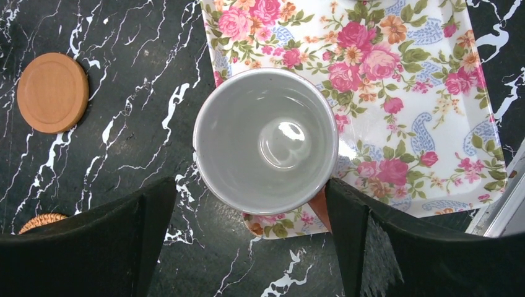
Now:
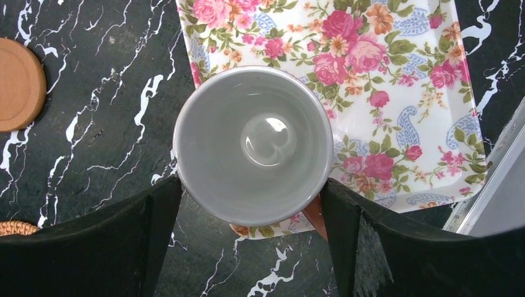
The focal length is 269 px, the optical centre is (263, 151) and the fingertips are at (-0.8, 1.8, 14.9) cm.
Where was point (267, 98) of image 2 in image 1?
[282, 103]
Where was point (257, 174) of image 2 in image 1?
[272, 176]
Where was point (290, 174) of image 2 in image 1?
[302, 176]
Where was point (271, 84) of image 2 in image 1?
[284, 86]
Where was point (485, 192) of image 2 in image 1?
[508, 204]
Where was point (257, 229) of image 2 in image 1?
[272, 230]
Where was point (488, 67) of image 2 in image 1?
[506, 73]
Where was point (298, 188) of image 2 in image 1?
[306, 186]
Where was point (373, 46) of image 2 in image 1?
[386, 54]
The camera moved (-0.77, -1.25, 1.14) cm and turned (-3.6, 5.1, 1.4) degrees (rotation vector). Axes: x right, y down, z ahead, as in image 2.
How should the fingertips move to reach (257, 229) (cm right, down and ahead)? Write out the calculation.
Same point in image 1: (272, 230)
Lens distortion: small
With the camera's turn undone = (272, 230) rotated by (3.6, -5.1, -1.4) degrees = (250, 212)
Parallax in y = 212 - 229 = -17 px
Pixels from centre = 212 - 151 = 61 px
Depth = (focal length × move down - pixels from centre × move ahead) / parallax = (269 × (-1.25) - 61 × 1.14) / (-17) = (-336.25 - 69.54) / (-17) = -405.79 / (-17) = 23.9 cm
Right of the camera = (x - centre x) × depth / focal length = (257 - 263) × 23.9 / 269 = -0.5 cm
Down from the camera = (y - centre y) × depth / focal length = (229 - 151) × 23.9 / 269 = 6.9 cm
Offset = (right, down, depth) - fingertips = (-0.5, 6.9, 23.9) - (-0.8, 1.8, 14.9) = (0.3, 5.1, 9.0) cm
Between the fingers? no
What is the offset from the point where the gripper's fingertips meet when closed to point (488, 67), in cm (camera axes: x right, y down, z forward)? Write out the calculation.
Same point in image 1: (506, 73)
Lens distortion: small
With the camera's turn undone = (506, 73) rotated by (3.6, -5.1, -1.4) degrees = (468, 55)
Parallax in x = 468 - 488 = -20 px
Pixels from centre = 468 - 263 = 205 px
Depth = (focal length × move right - pixels from centre × move ahead) / parallax = (269 × (-0.77) - 205 × 1.14) / (-20) = (-207.13 - 233.7) / (-20) = -440.83 / (-20) = 22.0 cm
Right of the camera ≈ 18.6 cm
Down from the camera ≈ -7.0 cm
Offset = (right, down, depth) - fingertips = (18.6, -7.0, 22.0) - (-0.8, 1.8, 14.9) = (19.4, -8.8, 7.1) cm
Between the fingers? no
